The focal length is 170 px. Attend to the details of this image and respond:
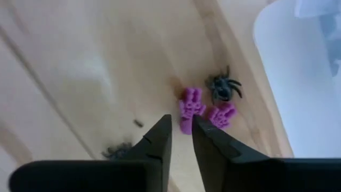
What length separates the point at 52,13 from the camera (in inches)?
4.19

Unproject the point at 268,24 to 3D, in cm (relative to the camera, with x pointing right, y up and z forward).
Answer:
(7.6, 5.6, 13.6)

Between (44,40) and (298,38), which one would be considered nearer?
(44,40)

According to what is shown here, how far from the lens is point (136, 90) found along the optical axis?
12.6cm

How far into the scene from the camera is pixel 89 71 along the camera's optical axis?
0.12m

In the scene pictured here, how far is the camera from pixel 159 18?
12.0 cm

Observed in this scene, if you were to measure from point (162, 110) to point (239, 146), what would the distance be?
0.07 m

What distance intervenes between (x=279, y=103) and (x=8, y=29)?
0.20 meters

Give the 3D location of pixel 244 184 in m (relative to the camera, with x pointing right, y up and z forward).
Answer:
(0.022, -0.026, 0.051)

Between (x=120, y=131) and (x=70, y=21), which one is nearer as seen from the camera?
(x=70, y=21)

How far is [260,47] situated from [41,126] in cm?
17.3

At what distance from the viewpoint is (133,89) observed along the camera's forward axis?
126 mm

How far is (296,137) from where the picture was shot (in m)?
0.16

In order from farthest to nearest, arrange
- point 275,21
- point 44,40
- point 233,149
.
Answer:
point 275,21
point 44,40
point 233,149

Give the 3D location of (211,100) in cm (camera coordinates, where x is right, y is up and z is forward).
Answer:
(3.2, -0.3, 13.9)

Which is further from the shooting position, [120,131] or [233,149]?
[120,131]

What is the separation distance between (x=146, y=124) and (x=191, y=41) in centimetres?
7.0

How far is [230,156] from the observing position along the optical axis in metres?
0.06

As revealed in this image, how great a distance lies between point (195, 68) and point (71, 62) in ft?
0.28

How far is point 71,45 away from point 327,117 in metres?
0.23

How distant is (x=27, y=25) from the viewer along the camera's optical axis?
105mm

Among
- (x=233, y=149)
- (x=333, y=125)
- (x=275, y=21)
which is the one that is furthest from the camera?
(x=333, y=125)

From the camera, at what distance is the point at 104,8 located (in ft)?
0.37
